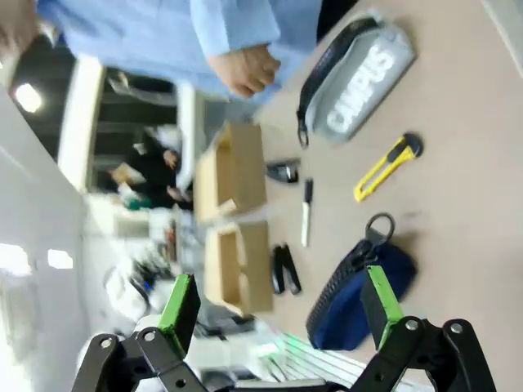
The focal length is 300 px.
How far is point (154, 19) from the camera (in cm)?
52.4
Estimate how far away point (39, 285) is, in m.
2.885
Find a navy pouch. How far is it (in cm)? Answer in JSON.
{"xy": [337, 320], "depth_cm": 37.9}
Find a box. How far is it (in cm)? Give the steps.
Pixel: (242, 163)
Endpoints: (226, 123), (230, 214)
Apparent size = sqrt((230 - 226)^2 + (214 - 123)^2) = 91 px
Actual size: about 25.1 cm
Distance from the camera = focal length * actual size / apparent size = 300 * 25.1 / 91 = 82.7 cm
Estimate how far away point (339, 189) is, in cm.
49.5
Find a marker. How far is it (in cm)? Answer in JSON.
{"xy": [306, 218], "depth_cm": 58.4}
